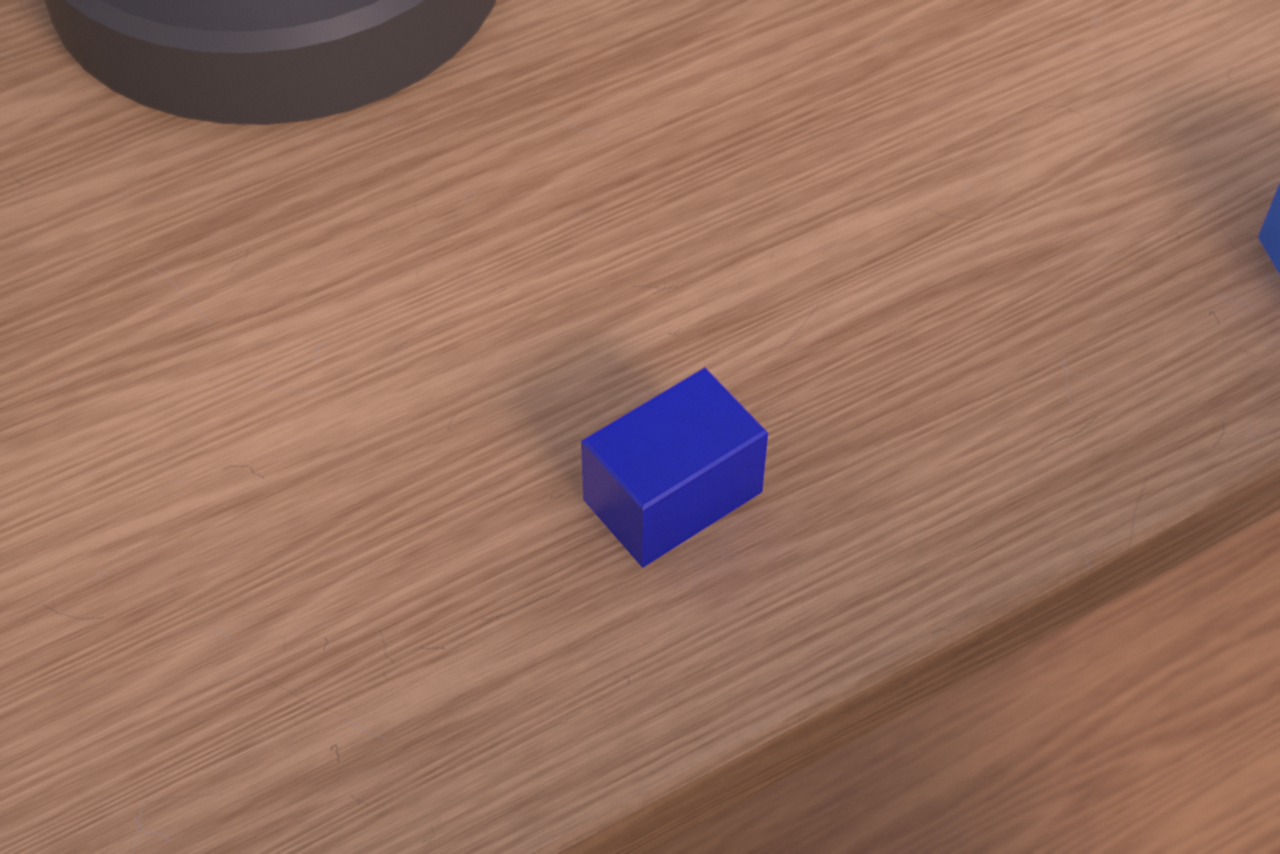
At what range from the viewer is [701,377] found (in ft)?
1.484

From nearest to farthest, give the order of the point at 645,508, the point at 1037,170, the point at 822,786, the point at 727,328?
the point at 645,508
the point at 727,328
the point at 1037,170
the point at 822,786

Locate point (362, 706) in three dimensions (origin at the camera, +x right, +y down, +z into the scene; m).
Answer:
(-0.063, 0.063, 0.431)

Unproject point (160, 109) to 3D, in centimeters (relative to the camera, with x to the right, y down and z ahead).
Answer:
(-13.5, -8.9, 53.5)

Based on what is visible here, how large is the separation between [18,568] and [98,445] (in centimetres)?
3.8

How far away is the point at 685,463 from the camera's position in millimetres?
438

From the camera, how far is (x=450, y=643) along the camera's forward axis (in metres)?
0.440

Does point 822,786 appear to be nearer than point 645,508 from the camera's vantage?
No

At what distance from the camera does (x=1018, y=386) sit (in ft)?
1.589

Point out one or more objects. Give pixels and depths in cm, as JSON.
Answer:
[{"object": "block", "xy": [673, 466], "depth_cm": 43.7}]

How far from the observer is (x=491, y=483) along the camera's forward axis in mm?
466

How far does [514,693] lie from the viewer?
17.04 inches

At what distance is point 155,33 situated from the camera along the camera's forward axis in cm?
51.2

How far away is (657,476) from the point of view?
43.6cm

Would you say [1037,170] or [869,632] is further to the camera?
[1037,170]

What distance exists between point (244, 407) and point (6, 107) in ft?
0.437

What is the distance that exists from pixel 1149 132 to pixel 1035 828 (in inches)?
27.29

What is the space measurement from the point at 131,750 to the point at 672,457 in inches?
5.44
